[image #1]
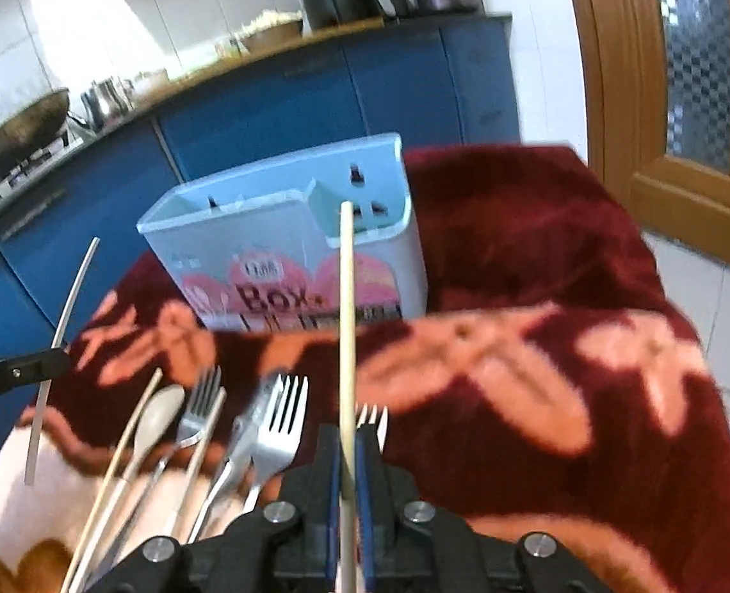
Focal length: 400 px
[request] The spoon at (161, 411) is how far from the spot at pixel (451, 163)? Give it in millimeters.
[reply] 399
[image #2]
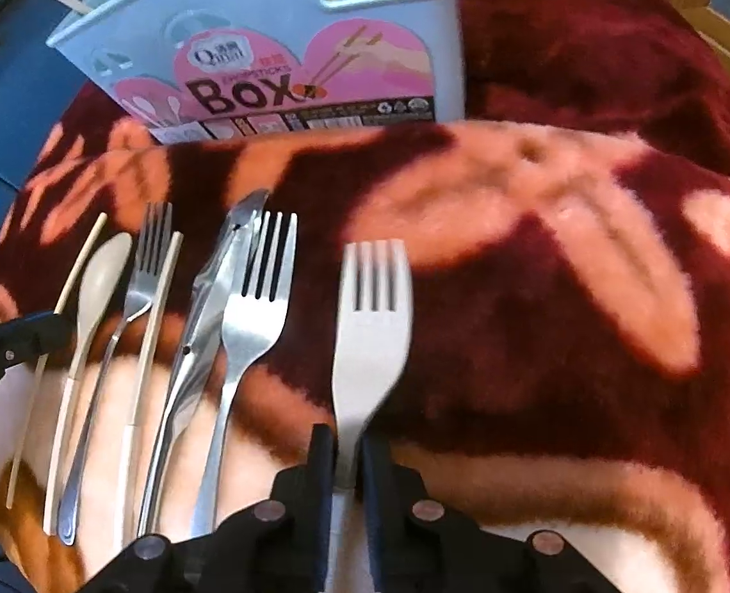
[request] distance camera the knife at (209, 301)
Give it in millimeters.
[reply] 145
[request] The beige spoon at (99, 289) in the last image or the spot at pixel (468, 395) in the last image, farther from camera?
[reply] beige spoon at (99, 289) in the last image
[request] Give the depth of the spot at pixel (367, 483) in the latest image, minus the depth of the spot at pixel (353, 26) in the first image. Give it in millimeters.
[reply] -674
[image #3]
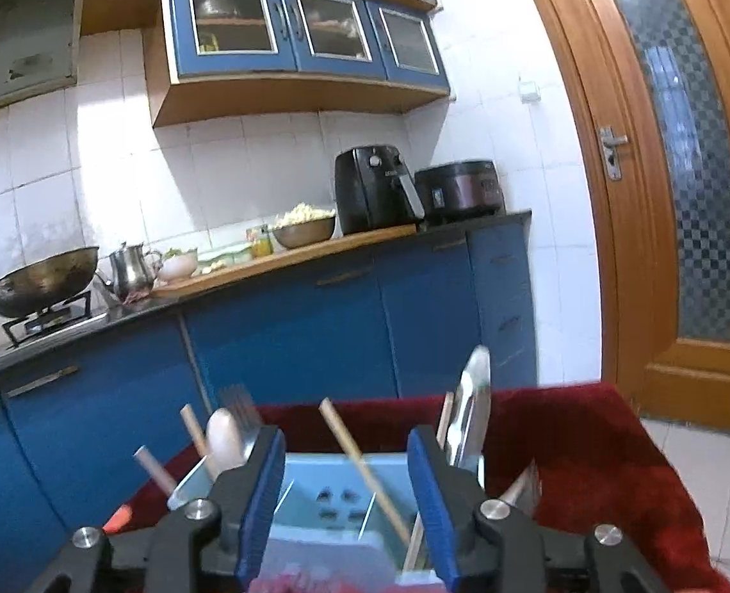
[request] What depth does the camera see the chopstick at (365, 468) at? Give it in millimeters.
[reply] 217
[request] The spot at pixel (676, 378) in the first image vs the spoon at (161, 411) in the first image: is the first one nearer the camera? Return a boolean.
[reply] true
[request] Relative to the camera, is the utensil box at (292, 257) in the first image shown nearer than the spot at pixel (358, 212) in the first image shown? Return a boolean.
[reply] true
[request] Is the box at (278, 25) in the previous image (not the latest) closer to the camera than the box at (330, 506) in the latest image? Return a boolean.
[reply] true
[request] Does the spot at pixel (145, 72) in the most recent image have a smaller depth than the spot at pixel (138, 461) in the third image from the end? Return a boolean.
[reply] false
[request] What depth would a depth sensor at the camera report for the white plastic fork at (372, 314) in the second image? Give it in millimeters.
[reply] 129
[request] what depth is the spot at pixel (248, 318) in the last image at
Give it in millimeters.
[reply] 736
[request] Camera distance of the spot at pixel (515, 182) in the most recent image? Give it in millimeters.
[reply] 1382
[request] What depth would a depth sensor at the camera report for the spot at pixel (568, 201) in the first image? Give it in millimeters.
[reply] 314
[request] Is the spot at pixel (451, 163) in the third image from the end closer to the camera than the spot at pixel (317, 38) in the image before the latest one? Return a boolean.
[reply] false
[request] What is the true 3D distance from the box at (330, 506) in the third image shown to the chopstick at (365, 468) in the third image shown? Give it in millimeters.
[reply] 51
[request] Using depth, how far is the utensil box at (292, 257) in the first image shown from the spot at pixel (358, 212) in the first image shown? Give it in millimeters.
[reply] 68
